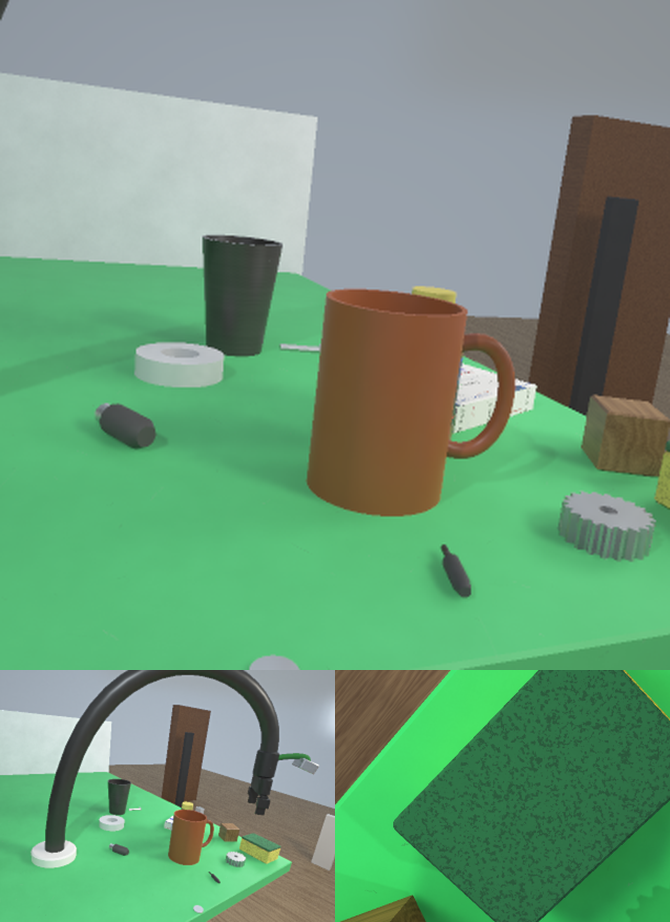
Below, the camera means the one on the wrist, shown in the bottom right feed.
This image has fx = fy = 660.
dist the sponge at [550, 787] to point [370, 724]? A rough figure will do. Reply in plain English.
The estimated distance from point [370, 724] to the sponge at [550, 787] is 89 cm.
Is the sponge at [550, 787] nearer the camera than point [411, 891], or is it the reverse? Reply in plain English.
Of the sponge at [550, 787] and point [411, 891], nearest the camera position is the sponge at [550, 787].
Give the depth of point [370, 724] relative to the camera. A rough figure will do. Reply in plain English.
Point [370, 724] lies at roughly 107 cm from the camera.
